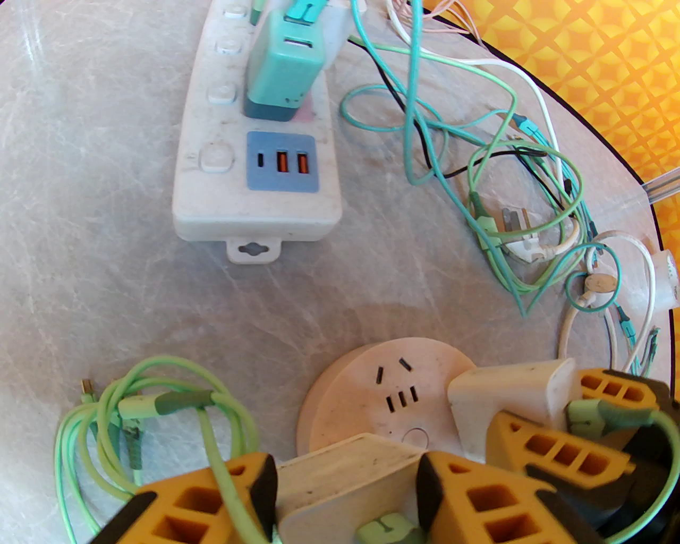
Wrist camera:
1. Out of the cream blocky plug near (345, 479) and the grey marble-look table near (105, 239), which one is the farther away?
the grey marble-look table
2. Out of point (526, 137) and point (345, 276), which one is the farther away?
point (526, 137)
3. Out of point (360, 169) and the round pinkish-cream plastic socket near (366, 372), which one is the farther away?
point (360, 169)
